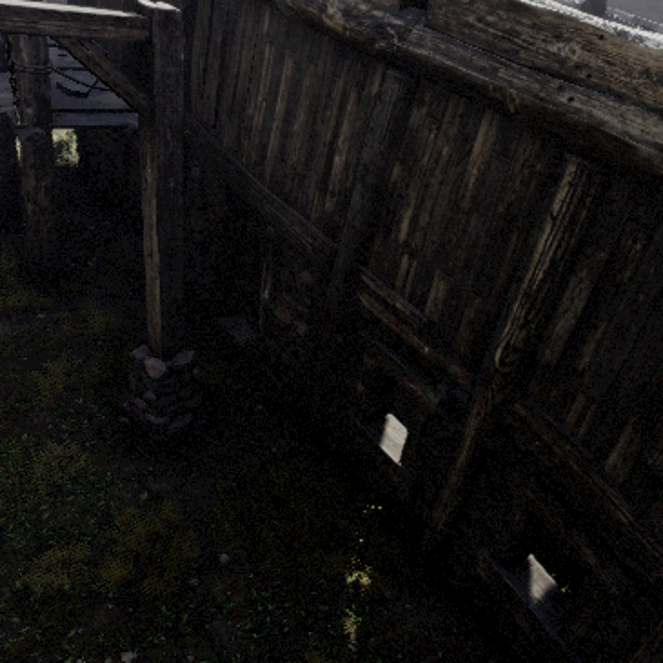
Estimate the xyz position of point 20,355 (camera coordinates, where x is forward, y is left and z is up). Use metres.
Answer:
(8.83, 4.20, -0.37)

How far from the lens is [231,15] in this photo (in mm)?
8414

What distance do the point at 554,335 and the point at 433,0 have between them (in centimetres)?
325

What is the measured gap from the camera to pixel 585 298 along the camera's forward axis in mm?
4400

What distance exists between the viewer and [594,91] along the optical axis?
13.7ft

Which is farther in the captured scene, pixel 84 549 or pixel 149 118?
pixel 84 549

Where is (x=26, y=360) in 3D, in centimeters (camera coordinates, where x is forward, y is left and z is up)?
(882, 413, -45)

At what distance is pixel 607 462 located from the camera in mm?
4446

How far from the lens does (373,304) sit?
665 cm

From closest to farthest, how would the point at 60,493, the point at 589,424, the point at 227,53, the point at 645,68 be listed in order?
1. the point at 645,68
2. the point at 589,424
3. the point at 60,493
4. the point at 227,53

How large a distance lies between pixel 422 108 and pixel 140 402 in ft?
15.5

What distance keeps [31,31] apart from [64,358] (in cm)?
489

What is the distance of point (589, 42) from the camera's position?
4174 mm

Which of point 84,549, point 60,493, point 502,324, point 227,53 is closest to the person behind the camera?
point 502,324

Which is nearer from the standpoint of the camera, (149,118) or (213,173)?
(149,118)

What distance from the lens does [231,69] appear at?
8623mm

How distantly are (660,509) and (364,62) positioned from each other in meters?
5.24

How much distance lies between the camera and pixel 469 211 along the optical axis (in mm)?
5352

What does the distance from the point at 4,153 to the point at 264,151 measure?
563 centimetres

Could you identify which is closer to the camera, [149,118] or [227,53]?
[149,118]

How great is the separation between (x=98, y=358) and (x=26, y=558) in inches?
123

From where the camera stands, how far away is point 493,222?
5146 mm

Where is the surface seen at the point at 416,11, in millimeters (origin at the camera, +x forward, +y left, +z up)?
(5734, -865, 3047)
